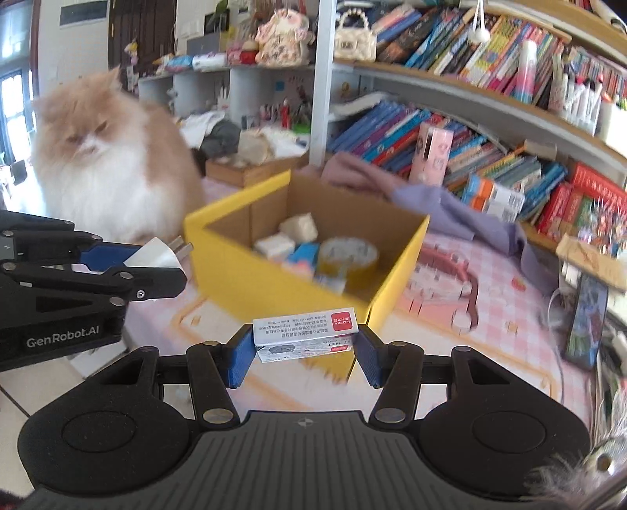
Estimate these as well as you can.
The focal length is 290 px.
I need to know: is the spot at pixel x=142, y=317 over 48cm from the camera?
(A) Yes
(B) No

(B) No

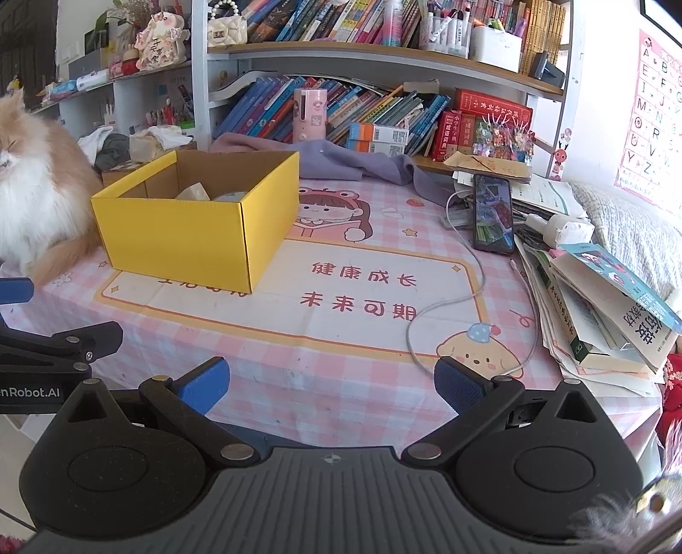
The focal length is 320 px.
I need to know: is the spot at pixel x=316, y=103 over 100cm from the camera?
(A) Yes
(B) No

(B) No

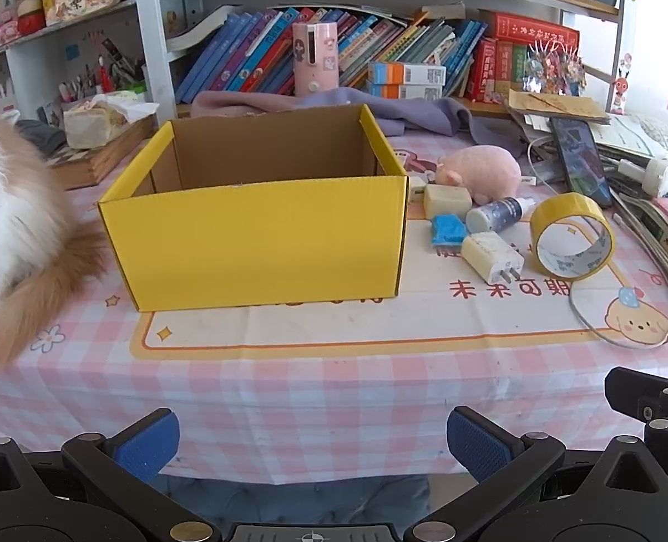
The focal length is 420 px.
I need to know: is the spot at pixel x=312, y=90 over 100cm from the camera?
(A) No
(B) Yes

(A) No

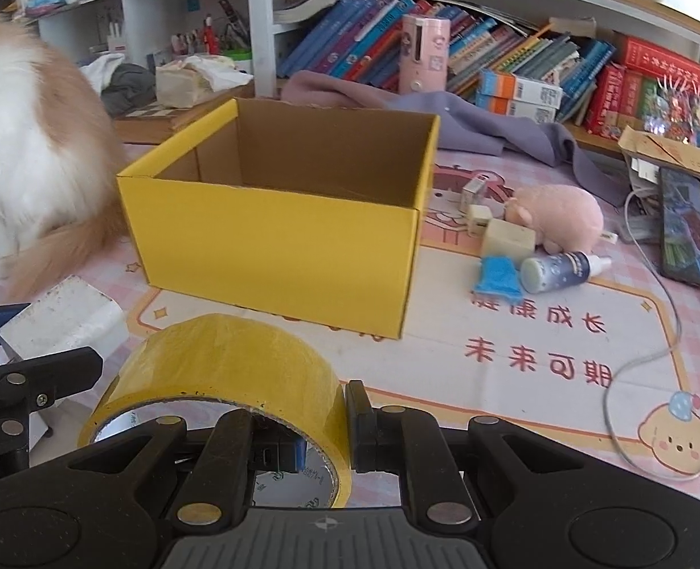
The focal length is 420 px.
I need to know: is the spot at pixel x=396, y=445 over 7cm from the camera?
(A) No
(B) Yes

(B) Yes

